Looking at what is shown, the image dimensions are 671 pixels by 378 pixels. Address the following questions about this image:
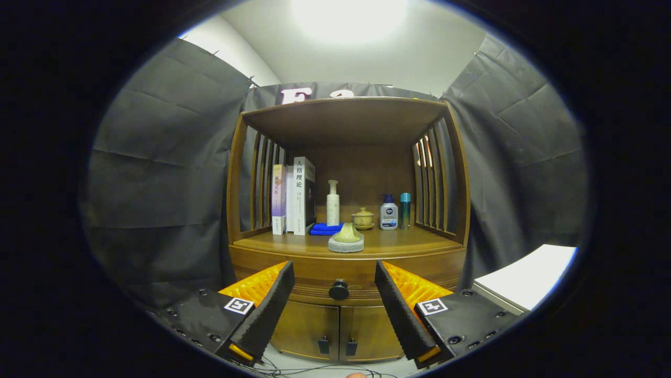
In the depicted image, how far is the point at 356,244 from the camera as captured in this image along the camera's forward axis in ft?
1.058

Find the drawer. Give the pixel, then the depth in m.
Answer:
(314, 273), 0.300 m

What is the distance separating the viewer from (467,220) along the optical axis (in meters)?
0.279

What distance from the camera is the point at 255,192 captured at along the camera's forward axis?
45.9 centimetres

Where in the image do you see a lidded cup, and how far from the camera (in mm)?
(363, 218), 575 mm

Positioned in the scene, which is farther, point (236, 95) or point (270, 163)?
point (236, 95)

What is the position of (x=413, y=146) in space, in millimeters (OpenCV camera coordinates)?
(302, -231, 622)

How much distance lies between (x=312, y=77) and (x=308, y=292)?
259.6cm

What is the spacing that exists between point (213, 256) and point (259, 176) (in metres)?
0.628

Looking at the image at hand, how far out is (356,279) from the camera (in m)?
0.291

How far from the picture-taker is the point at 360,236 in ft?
1.167

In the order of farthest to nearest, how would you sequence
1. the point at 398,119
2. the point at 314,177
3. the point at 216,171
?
the point at 216,171 → the point at 314,177 → the point at 398,119

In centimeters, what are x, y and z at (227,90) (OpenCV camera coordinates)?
(-81.6, -88.5, 80.8)

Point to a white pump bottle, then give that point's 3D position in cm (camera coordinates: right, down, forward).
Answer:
[333, 203], at (-1.9, 3.1, 57.5)

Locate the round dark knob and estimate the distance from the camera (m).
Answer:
[338, 290], 0.262 m

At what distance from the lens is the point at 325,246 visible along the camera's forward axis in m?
0.367

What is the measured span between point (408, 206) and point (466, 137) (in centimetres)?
94.1

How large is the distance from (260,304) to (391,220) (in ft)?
1.777

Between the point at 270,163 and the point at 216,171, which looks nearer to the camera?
the point at 270,163

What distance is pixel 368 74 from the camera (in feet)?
5.648

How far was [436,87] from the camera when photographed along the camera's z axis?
156.6cm

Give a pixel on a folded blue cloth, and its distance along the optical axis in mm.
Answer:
(326, 229), 502 mm
